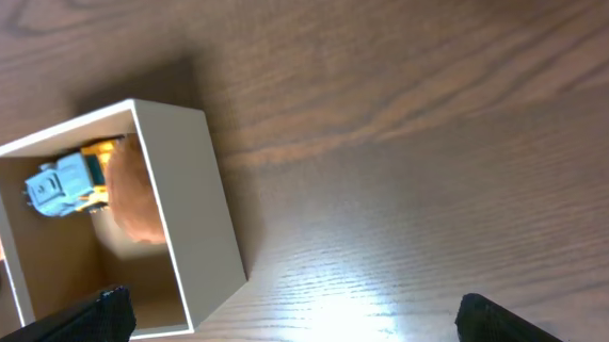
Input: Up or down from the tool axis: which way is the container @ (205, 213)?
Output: You'd move down.
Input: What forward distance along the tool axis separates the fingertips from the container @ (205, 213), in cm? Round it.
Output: 22 cm ahead.
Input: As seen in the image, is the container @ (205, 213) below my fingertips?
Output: No.
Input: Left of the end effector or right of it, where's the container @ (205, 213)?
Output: For the container @ (205, 213), it's left.
